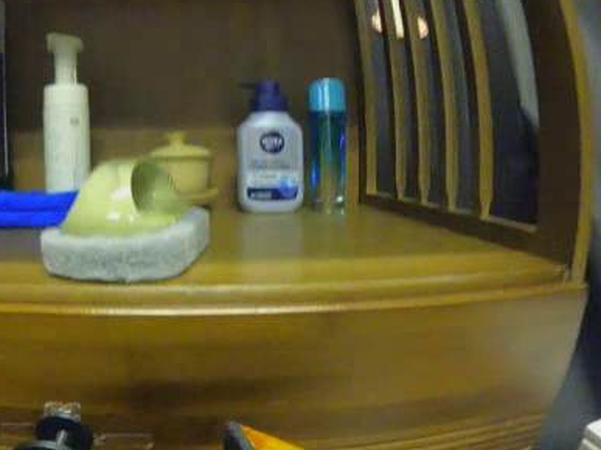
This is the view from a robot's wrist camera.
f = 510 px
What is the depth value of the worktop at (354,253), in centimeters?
Estimated at 30.7 cm.

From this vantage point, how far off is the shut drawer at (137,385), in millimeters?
The camera is 204 mm from the shut drawer at (137,385).

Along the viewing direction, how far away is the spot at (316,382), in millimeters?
It's about 225 mm away.

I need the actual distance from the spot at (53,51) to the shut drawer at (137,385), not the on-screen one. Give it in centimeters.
Looks like 37.8 cm.

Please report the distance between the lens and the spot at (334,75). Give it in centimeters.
57.0 cm from the camera.

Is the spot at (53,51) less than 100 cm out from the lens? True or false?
True

